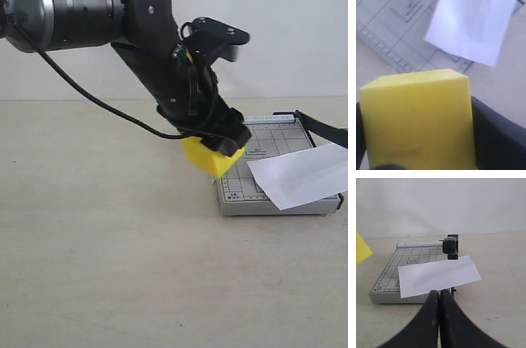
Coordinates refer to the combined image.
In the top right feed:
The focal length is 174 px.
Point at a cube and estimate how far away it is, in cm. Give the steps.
Location: (417, 113)
Edge pixels: (363, 127), (472, 118)
Span in the image = √((472 − 363)² + (127 − 118)²) = 109 px
Actual span ≈ 6.3 cm
Distance from the camera = focal length × actual span ÷ span in the image = 174 × 6.3 ÷ 109 = 10.1 cm
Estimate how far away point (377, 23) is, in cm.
24.8
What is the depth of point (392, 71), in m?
0.271
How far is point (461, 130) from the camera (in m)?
0.102
